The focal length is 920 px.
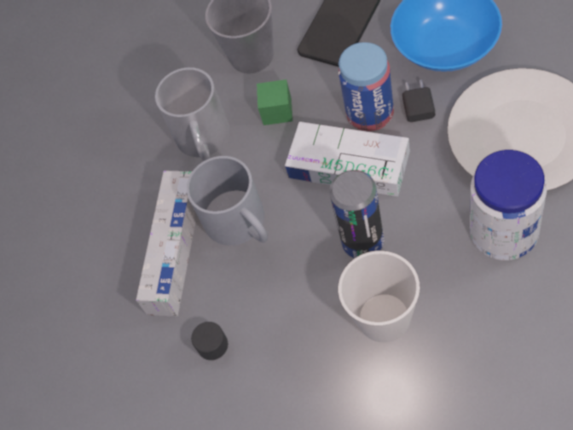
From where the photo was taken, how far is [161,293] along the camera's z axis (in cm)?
109.9

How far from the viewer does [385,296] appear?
3.600 feet

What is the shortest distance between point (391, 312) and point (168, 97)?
0.41 m

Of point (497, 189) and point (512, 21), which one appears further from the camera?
point (512, 21)

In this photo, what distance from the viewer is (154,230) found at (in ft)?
3.75

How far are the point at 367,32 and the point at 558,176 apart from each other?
0.35 metres

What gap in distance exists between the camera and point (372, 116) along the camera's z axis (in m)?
1.18

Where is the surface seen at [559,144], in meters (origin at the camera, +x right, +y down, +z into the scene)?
(0.346, -0.089, 1.158)

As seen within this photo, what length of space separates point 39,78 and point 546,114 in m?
0.73

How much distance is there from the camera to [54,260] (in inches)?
47.29

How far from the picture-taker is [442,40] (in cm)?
126.6

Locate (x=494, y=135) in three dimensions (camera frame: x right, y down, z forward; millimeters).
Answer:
(269, -103, 1180)

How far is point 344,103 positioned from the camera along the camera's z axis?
47.30 inches

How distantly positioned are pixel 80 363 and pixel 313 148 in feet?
1.30

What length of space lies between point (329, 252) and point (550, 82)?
367 mm

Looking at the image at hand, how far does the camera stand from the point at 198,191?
1.16m

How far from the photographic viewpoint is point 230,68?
1.31 metres

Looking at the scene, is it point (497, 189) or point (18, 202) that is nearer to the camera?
point (497, 189)

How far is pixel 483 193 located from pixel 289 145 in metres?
0.32

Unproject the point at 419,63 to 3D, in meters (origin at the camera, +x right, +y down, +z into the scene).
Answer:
(0.174, -0.199, 1.205)
